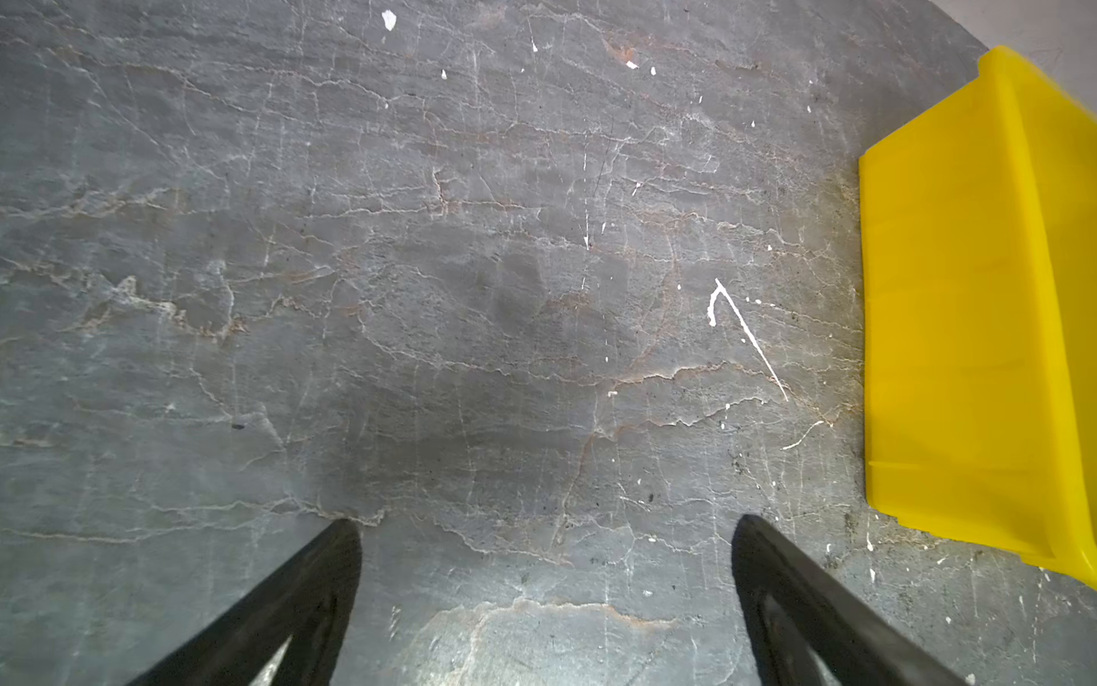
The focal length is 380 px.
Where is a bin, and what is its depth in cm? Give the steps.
Pixel: (980, 179)
Endpoints: (978, 76), (978, 543)
Apparent size = 543 - 76 = 467 px
Real size: about 22.1 cm
Distance = focal length * real size / apparent size = 380 * 22.1 / 467 = 18.0 cm
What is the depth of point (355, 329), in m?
0.148
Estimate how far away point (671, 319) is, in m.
0.193
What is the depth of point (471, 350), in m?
0.160
